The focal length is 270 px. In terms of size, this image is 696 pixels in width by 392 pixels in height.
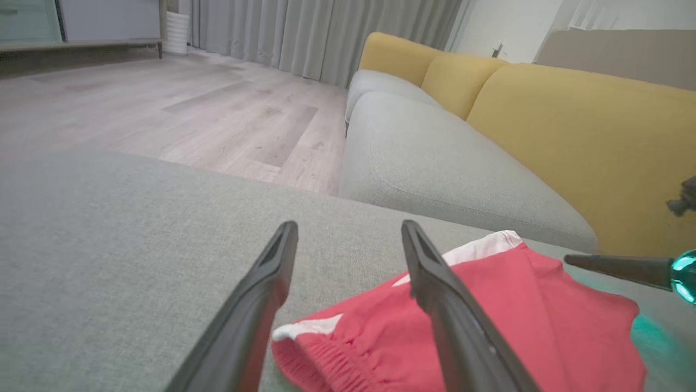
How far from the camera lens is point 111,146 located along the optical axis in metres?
0.968

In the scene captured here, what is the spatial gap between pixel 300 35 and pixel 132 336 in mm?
3659

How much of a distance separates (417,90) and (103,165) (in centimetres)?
197.4

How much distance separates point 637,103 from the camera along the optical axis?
608mm

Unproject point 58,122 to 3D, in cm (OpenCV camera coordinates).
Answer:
(-118.1, -35.2, 101.9)

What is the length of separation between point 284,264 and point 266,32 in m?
3.789

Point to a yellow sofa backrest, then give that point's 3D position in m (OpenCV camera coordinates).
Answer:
[587, 147], at (0.662, -0.167, 0.707)

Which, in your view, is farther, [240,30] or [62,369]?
[240,30]

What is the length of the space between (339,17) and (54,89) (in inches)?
108.49

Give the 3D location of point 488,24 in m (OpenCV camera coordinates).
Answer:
(1.177, -1.533, 2.155)

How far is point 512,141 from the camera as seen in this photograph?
1.034m

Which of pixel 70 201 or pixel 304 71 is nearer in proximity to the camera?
pixel 70 201

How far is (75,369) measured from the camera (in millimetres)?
123

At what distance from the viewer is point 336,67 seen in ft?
10.748

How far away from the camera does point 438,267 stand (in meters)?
0.081

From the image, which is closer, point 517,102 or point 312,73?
point 517,102

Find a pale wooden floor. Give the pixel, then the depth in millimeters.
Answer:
[190,108], 1476 millimeters

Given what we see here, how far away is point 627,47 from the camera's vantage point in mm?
952

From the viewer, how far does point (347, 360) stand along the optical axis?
14.1 centimetres
